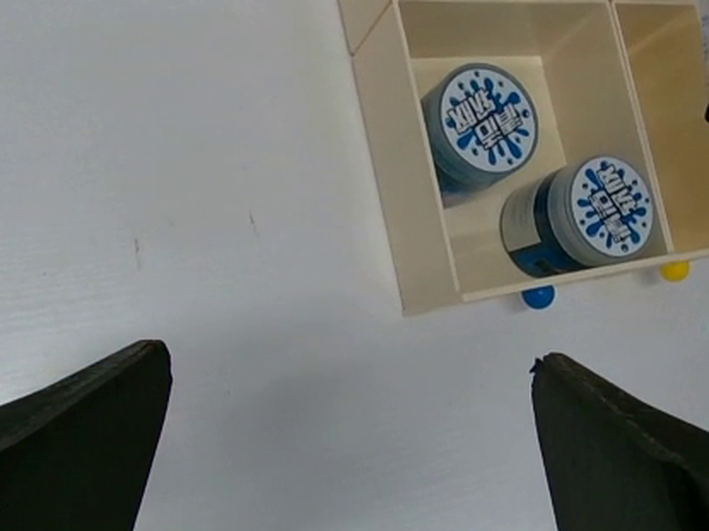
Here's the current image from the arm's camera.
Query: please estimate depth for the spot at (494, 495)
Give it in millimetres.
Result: The camera is 399 millimetres from the spot at (494, 495).
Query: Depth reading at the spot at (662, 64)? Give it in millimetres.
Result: The depth is 467 millimetres.
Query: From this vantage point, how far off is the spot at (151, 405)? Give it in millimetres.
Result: 139 millimetres.
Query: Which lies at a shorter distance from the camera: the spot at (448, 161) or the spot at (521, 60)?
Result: The nearer one is the spot at (448, 161).
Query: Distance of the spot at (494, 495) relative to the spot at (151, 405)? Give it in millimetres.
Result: roughly 310 millimetres
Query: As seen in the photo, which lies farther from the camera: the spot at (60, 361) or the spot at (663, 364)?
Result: The spot at (663, 364) is the farther one.
